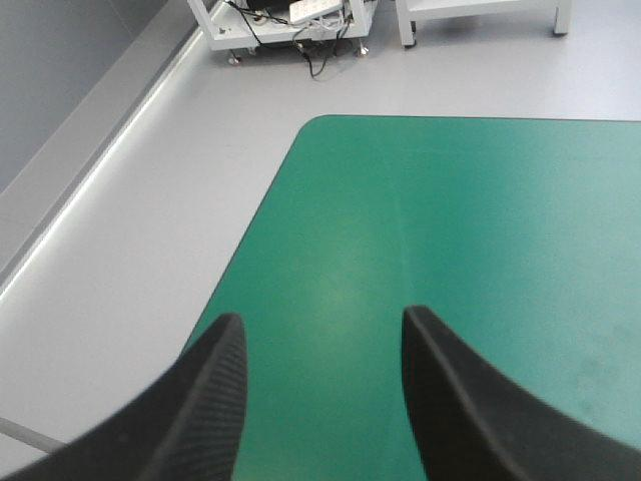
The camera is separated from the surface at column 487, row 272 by 399 mm.
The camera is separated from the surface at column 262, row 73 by 1940 mm.
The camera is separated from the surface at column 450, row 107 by 1522 mm.
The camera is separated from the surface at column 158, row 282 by 1411 mm.
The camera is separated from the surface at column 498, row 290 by 388 mm.
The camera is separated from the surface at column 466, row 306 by 386 mm.
